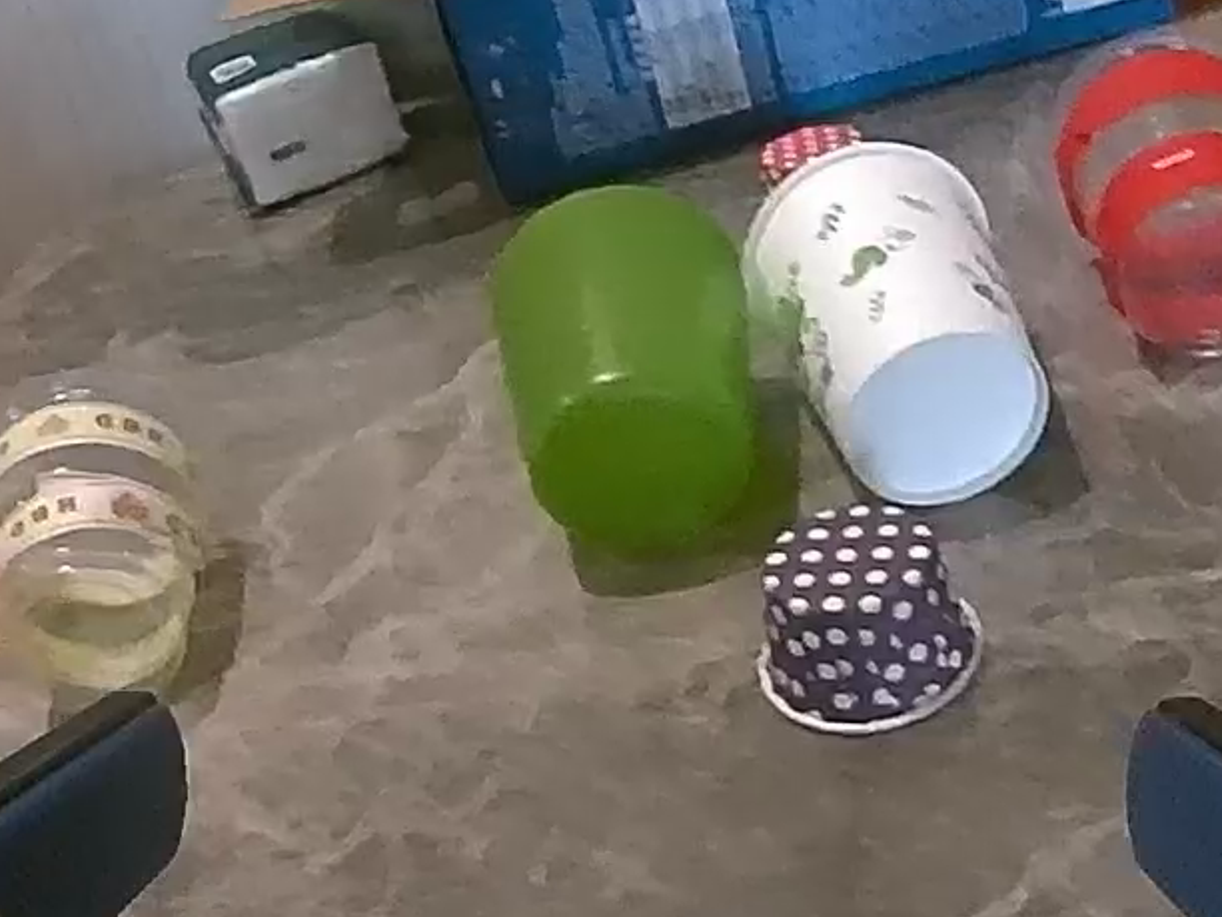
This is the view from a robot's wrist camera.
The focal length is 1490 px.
- Which side of the green cup seen at column 615, row 298 would I tap, left or right as seen in the image, to move it closer to the red-lidded jar seen at column 1171, row 144?
- Left.
- In the picture, if the white paper cup seen at column 871, row 272 slid a little to the left, would the sideways gap between the white paper cup seen at column 871, row 272 and the red-lidded jar seen at column 1171, row 144 widen?
- Yes.
- In a photo editor, should I drag the green cup seen at column 615, row 298 right or left to bring it horizontally closer to the white paper cup seen at column 871, row 272?
- Right.
